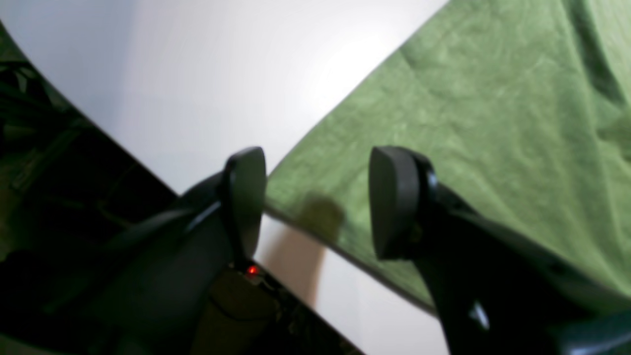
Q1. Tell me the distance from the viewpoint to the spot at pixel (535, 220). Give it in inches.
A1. 7 inches from the camera.

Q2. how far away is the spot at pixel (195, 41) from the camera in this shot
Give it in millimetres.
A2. Close to 137 millimetres.

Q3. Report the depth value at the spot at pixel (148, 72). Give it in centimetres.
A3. The camera is 13 centimetres from the spot at pixel (148, 72).

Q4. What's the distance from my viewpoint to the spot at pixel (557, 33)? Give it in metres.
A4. Depth: 0.20 metres.

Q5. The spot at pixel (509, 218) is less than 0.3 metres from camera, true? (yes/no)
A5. yes

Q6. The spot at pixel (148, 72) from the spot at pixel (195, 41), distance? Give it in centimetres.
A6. I get 3 centimetres.

